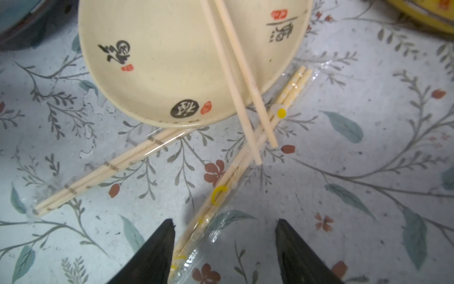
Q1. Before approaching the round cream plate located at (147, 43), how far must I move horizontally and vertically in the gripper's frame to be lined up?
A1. left 5.9 centimeters; up 9.4 centimeters

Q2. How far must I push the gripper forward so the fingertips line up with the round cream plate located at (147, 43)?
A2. 7.1 centimeters

